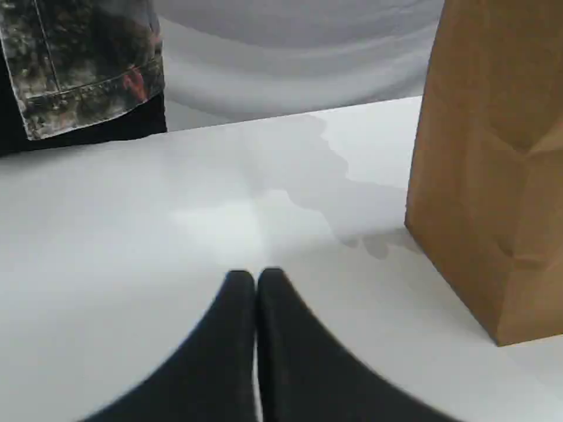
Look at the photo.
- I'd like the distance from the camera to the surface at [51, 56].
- Approx. 20.3 inches.
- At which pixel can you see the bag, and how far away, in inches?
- [522, 176], 11.2 inches
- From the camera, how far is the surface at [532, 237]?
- Approx. 12.0 inches.
